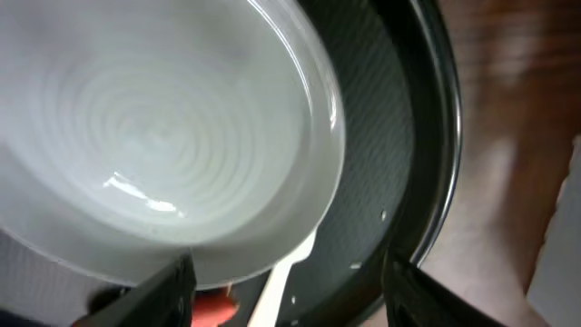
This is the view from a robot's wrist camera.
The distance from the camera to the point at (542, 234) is 21 cm.
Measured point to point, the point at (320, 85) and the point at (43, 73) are 13 cm apart.
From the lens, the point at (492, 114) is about 16 cm away.
